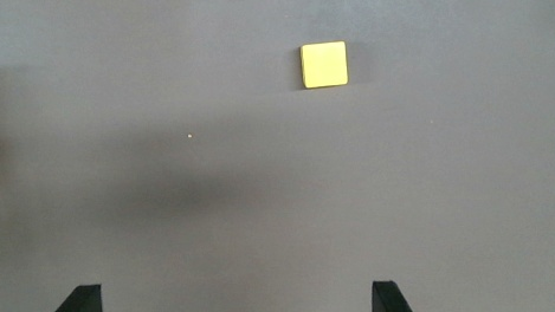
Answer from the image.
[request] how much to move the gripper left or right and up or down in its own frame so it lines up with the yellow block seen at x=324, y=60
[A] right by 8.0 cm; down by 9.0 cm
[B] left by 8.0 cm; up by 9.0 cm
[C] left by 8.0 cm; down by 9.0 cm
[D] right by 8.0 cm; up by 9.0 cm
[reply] D
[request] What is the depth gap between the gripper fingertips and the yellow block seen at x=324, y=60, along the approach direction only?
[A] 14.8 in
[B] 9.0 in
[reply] A
